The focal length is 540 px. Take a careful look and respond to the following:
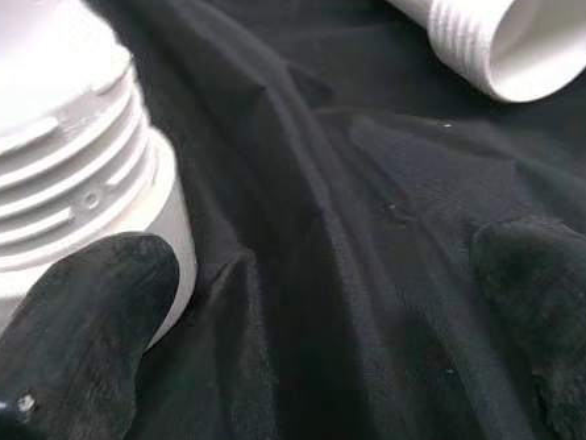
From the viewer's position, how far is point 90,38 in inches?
3.53

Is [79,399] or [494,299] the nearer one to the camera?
[79,399]

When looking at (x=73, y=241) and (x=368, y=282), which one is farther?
(x=368, y=282)

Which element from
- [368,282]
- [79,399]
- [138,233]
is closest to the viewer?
[79,399]

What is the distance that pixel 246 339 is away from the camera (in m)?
0.130

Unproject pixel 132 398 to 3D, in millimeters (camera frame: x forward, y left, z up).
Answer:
(79, 24, -26)

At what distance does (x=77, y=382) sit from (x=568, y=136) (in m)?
0.165

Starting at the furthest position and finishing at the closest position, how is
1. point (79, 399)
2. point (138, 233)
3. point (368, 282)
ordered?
point (368, 282) → point (138, 233) → point (79, 399)

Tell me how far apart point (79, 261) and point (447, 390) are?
78 millimetres

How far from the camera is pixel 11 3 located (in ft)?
0.258

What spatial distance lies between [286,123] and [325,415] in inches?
3.60

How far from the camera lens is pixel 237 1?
24.8 centimetres

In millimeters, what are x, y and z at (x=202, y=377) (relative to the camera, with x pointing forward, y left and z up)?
(124, 21, -36)

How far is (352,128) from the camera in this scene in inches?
7.04

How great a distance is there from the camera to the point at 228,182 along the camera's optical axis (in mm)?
170

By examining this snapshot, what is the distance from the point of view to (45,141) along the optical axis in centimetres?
8.5

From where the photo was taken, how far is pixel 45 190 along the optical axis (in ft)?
0.289

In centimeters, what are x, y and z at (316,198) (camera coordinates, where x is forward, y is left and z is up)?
(14.8, -0.6, 0.6)

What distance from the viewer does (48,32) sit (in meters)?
0.084

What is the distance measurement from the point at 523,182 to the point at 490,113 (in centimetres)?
3.6

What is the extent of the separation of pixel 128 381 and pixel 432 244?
0.294 feet

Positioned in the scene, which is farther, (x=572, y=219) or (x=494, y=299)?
(x=572, y=219)

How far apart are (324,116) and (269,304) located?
78 mm
